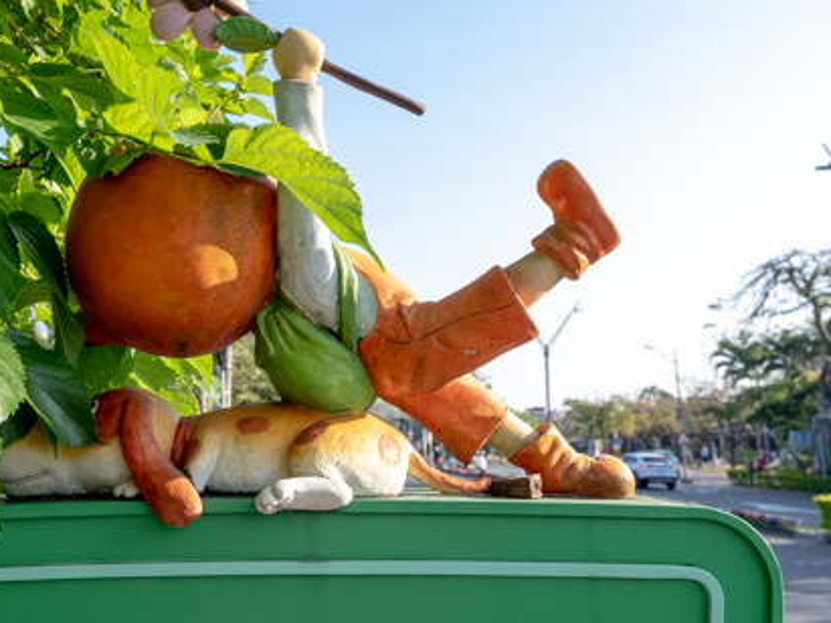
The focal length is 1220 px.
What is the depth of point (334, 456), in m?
1.04
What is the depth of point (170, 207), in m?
1.05
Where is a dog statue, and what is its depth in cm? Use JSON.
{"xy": [225, 458], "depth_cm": 104.5}
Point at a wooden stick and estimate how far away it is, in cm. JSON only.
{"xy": [344, 75], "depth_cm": 115.5}
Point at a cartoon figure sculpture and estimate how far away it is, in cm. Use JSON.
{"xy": [265, 245], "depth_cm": 108.6}
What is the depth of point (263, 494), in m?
1.00
